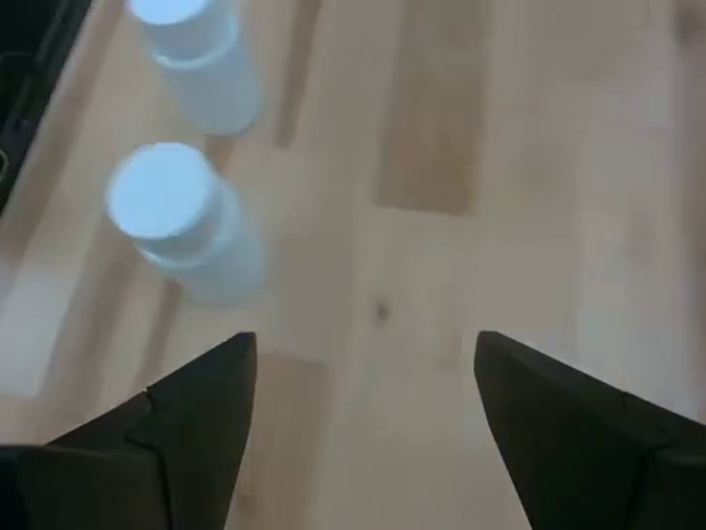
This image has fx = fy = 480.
**Question:** Report the horizontal and vertical correction that brings the gripper in line with the bottle at pixel (x=191, y=28).
**Answer:** 60 mm left / 78 mm up.

**Question:** From the fingertips, how far forward (along the gripper axis) is the bottle at pixel (x=191, y=28)?
**Answer:** 107 mm.

